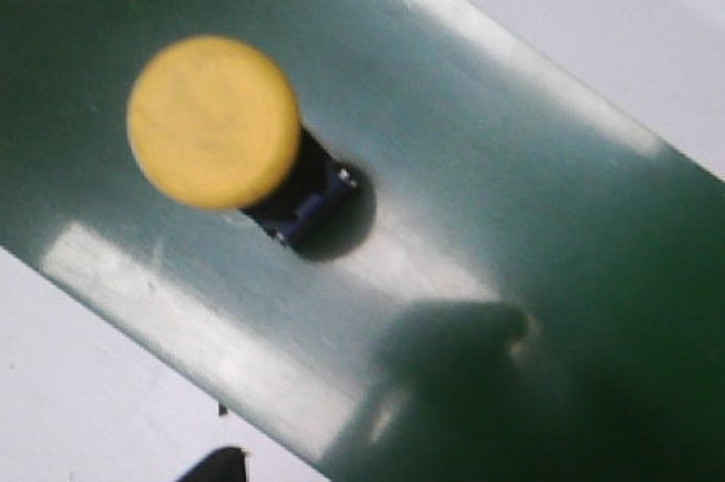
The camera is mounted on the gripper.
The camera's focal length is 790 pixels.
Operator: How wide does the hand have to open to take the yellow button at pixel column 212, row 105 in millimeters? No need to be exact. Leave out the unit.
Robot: 37
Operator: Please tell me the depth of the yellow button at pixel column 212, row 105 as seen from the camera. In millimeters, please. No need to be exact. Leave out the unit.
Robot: 178
